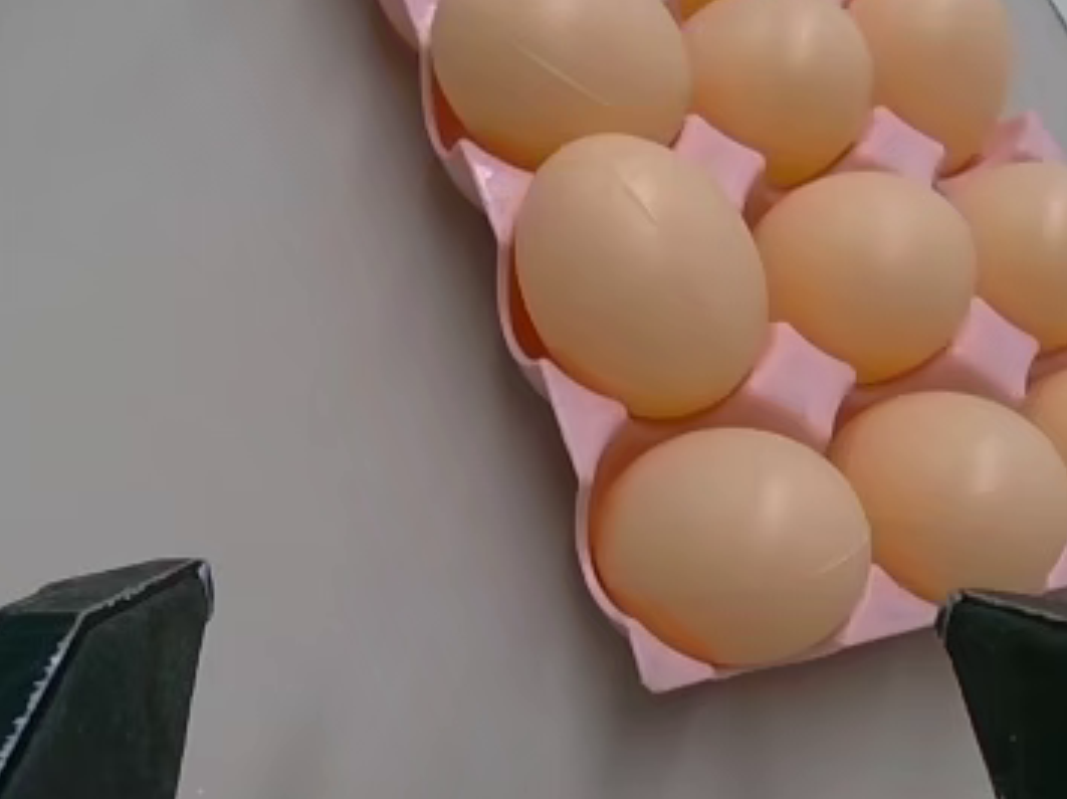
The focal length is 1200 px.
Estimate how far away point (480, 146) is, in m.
0.21
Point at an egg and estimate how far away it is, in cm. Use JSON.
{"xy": [730, 532], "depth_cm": 18.3}
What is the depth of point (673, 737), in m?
0.21
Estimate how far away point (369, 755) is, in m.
0.19
